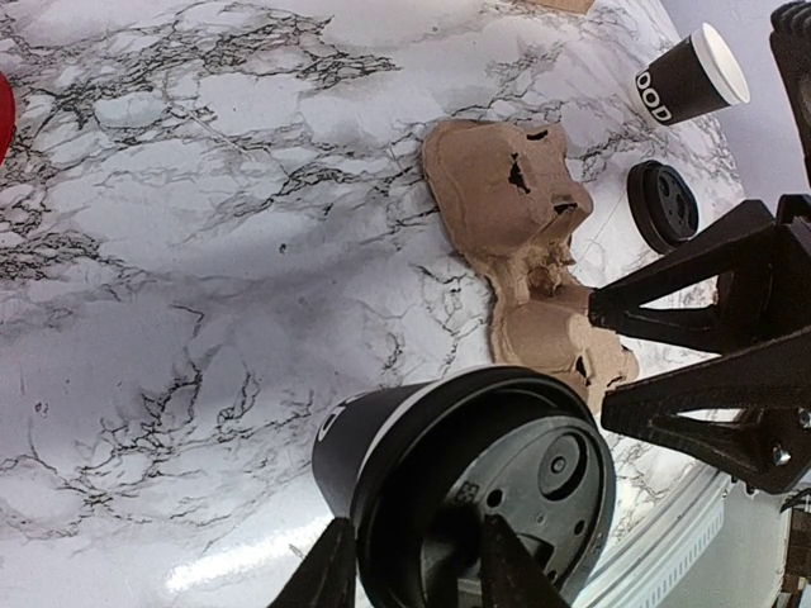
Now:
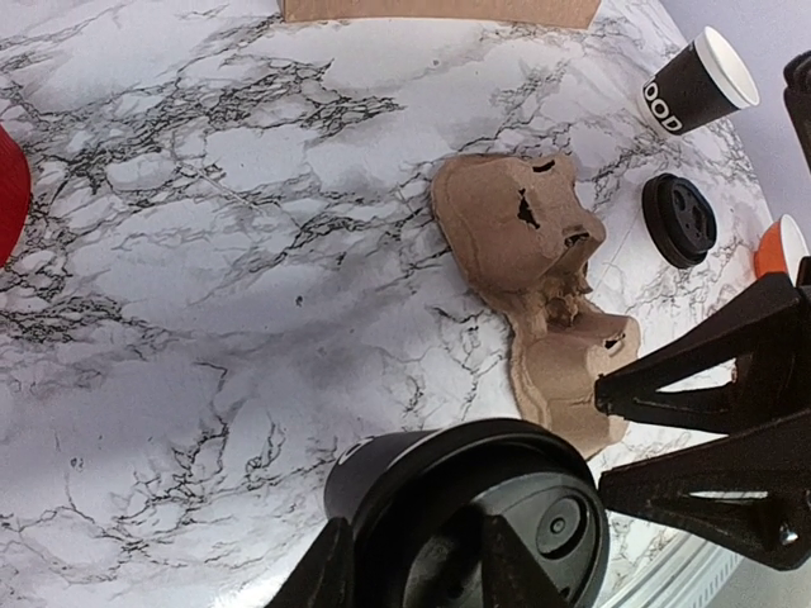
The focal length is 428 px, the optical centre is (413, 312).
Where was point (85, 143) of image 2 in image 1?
[75, 79]
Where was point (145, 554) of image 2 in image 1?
[108, 508]
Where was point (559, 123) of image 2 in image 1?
[551, 100]
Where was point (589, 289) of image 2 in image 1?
[573, 261]
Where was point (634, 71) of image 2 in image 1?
[628, 60]
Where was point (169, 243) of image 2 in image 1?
[153, 182]
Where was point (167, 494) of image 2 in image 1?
[134, 444]
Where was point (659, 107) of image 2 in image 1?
[650, 96]
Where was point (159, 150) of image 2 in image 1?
[150, 89]
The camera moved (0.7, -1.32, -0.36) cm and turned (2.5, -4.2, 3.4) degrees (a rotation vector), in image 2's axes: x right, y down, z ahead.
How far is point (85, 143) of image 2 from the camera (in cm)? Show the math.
Match in image 1: (75, 79)
Lens distortion: too large to triangulate
Estimated depth ≈ 17.9 cm
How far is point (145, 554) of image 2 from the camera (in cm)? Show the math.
Match in image 1: (108, 508)
Lens distortion: too large to triangulate
Estimated depth ≈ 15.9 cm
